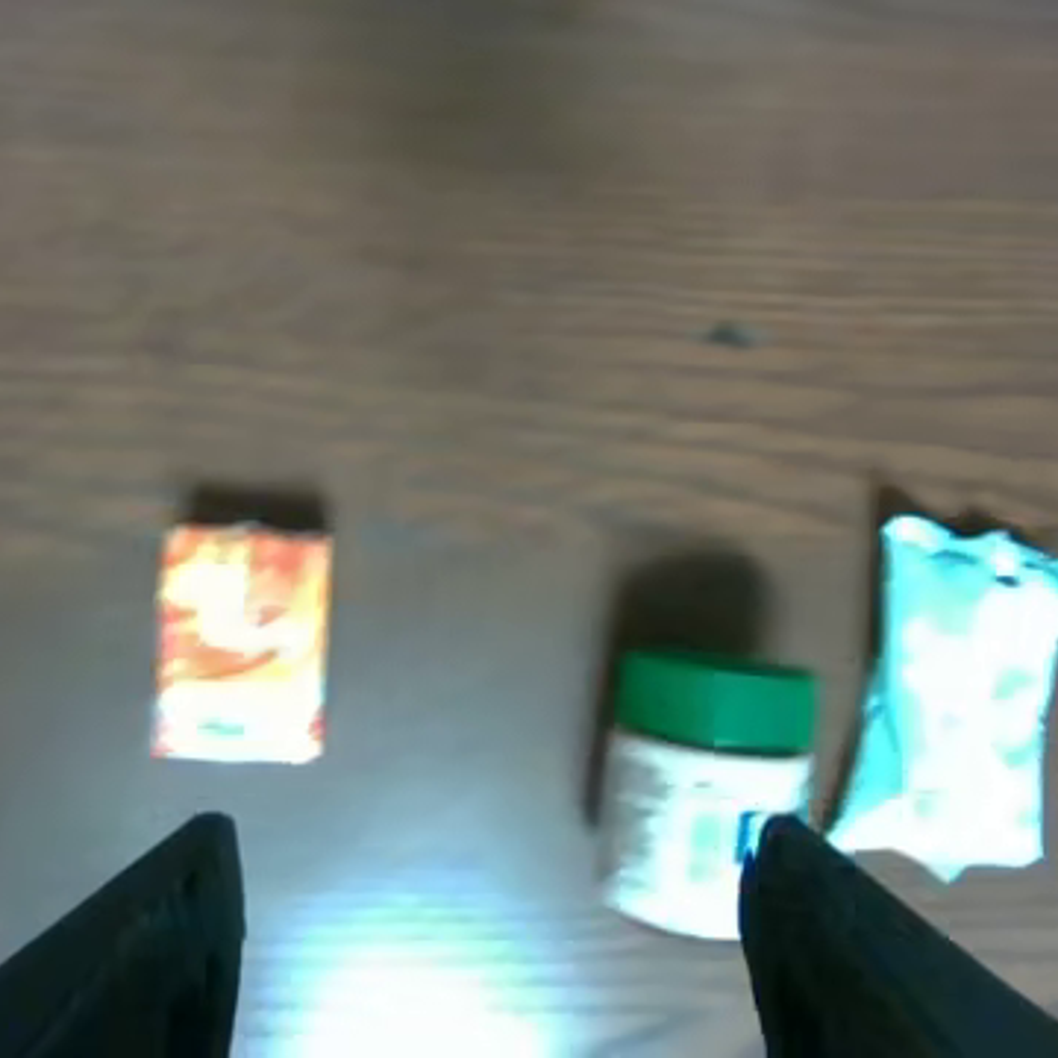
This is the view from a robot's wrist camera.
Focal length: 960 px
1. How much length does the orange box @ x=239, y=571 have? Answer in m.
Somewhere around 0.076 m.
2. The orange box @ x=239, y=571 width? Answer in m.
About 0.052 m.
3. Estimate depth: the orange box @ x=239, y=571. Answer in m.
The camera is 0.307 m from the orange box @ x=239, y=571.
